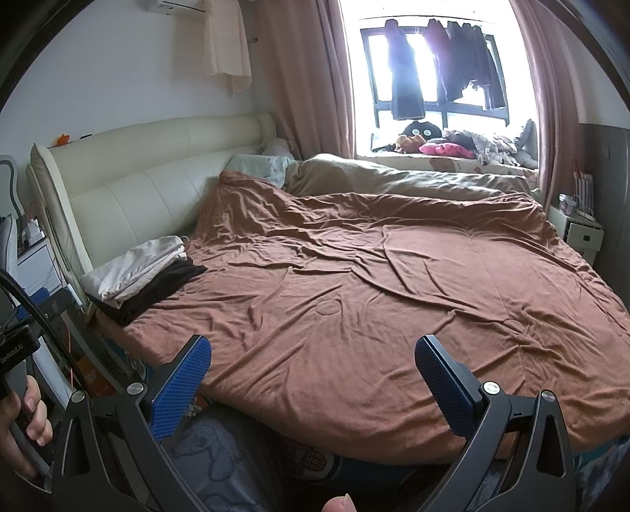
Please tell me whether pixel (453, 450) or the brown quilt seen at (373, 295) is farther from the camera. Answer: brown quilt seen at (373, 295)
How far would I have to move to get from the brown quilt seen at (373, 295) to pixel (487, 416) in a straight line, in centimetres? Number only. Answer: 42.9
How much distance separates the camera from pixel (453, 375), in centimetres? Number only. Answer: 7.7
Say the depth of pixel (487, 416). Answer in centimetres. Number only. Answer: 5.1
